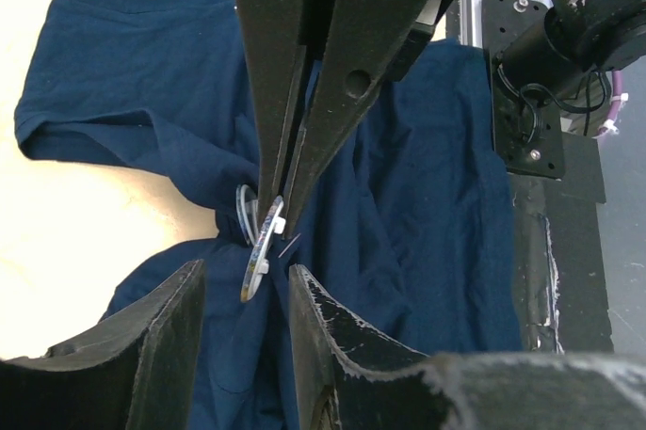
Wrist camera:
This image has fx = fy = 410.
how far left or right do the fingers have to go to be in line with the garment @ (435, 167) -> Compared with the fingertips, the garment @ (435, 167) sits off to the side by 151 mm right.
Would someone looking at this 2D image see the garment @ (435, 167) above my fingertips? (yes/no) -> Yes.
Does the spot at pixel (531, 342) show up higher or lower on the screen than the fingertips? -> The spot at pixel (531, 342) is lower in the image.
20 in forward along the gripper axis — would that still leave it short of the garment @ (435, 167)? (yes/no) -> no
